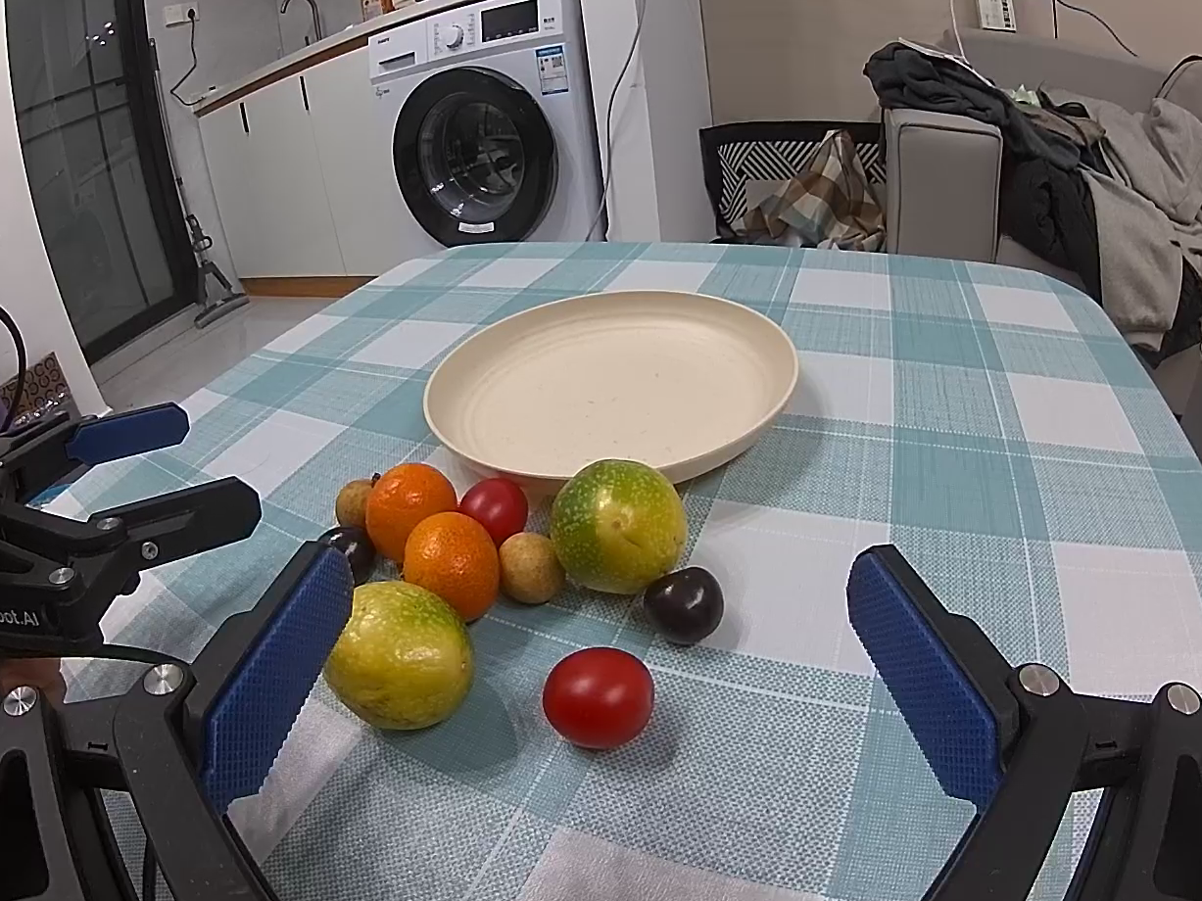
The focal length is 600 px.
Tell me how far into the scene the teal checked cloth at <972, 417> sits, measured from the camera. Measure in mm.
Maybe 273 mm.
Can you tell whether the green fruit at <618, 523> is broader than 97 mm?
Nope
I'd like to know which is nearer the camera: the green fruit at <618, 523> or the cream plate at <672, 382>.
Going with the green fruit.
